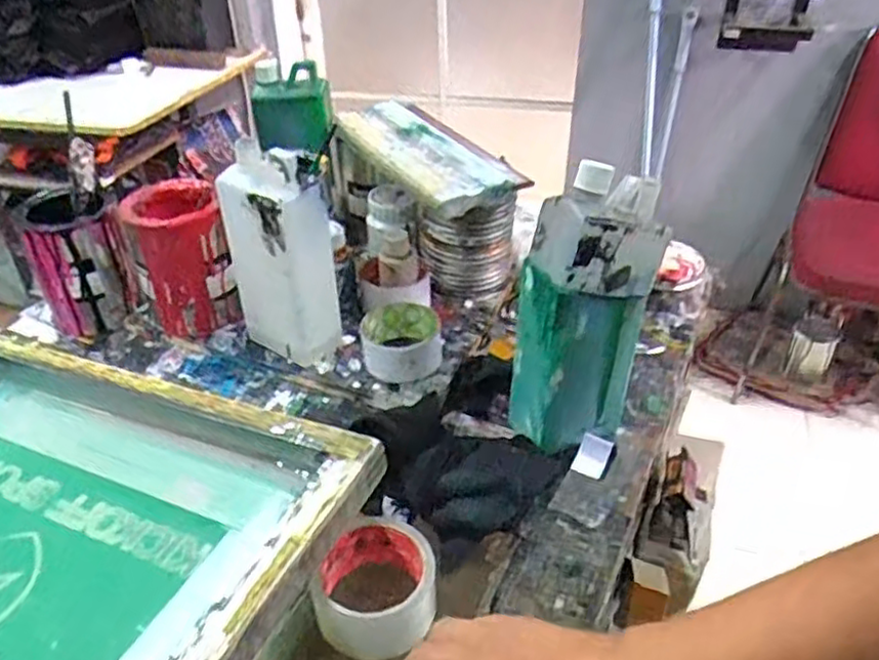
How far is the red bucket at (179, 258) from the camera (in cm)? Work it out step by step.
Opposite edges: (162, 180), (204, 339)
Real size ≈ 18.5 cm
Apparent size = √((204 − 162)² + (339 − 180)²) = 164 px
Focal length ≈ 700 px
Distance = focal length × real size ÷ apparent size = 700 × 18.5 ÷ 164 = 79.0 cm
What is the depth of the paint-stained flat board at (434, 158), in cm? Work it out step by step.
Opposite edges: (337, 112), (532, 184)
Real size ≈ 23.7 cm
Apparent size = √((532 − 337)² + (184 − 112)²) = 208 px
Distance = focal length × real size ÷ apparent size = 700 × 23.7 ÷ 208 = 79.8 cm
